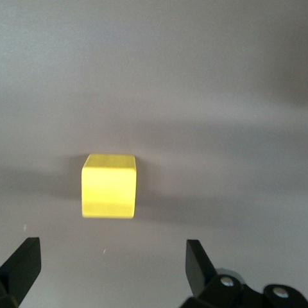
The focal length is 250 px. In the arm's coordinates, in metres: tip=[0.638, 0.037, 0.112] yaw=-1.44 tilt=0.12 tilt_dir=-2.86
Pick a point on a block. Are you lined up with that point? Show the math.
Block: pixel (109, 186)
Where the gripper would land: (118, 201)
Gap right in the picture: about -0.008 m
Gap up in the picture: about 0.014 m
Picture right, in the arm's axes = (cos(yaw), sin(yaw)) = (cos(-1.44), sin(-1.44)) = (0.130, -0.991)
Picture up, in the arm's axes = (-sin(yaw), cos(yaw)) = (0.991, 0.130)
Move = gap right * picture right + gap up * picture up = -0.008 * (0.130, -0.991) + 0.014 * (0.991, 0.130) = (0.013, 0.010) m
Goal = tip + move = (0.638, 0.037) + (0.013, 0.010) = (0.651, 0.047) m
Distance to move = sqrt(0.013^2 + 0.010^2) = 0.016 m
Lined up (within 0.02 m)? 0.016 < 0.02, so yes
